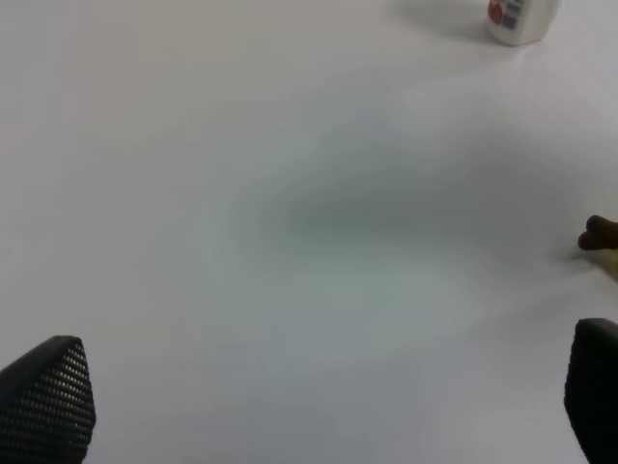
Prompt: Less than 13 inches from the camera: is that where the surface at [362, 97] is? Answer yes or no.
Response: no

Prompt: Less than 10 inches from the camera: is that where the surface at [409, 422] is? Answer yes or no.
Response: no

Prompt: Less than 30 inches from the camera: is that where the surface at [520, 424] is? Answer yes or no.
Response: yes

Prompt: Less than 13 inches from the camera: is that where the surface at [24, 227] is? Answer yes or no.
Response: no

Prompt: Less than 48 inches from the camera: is that where the surface at [603, 97] is? Answer yes or no.
Response: yes

Prompt: Less than 40 inches from the camera: is that where the surface at [488, 199] is? Answer yes or no.
Response: yes

Prompt: What's the distance to the surface at [210, 382] from the camera position? Give it in inches.
Response: approximately 14.4 inches

